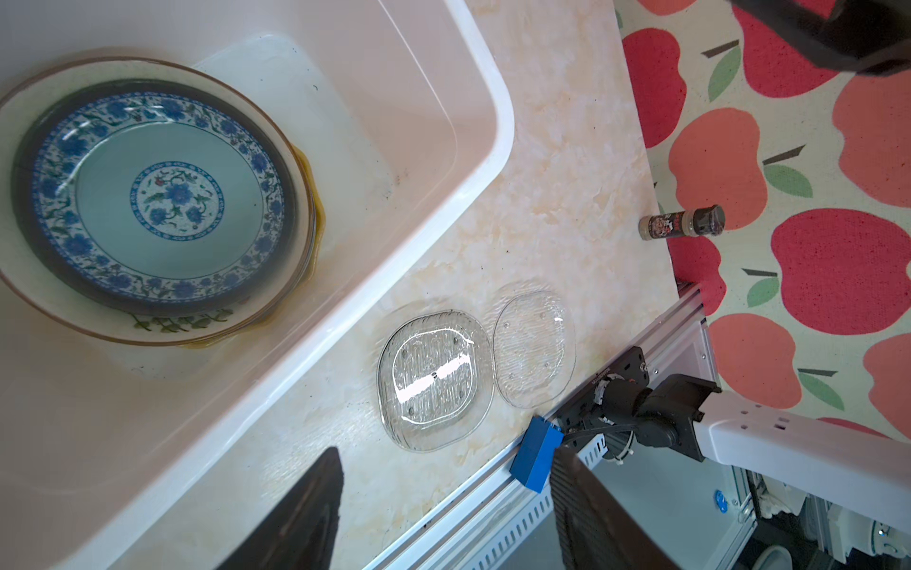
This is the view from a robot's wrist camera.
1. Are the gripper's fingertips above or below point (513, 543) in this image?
above
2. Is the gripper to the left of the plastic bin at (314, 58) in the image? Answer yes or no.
no
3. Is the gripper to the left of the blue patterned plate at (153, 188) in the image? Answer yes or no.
no
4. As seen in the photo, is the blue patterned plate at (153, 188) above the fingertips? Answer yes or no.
yes
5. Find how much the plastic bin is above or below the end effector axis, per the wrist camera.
12.9cm up
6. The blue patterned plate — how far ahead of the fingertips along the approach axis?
16.6cm
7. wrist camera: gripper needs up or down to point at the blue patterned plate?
up
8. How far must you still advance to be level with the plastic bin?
31.4cm
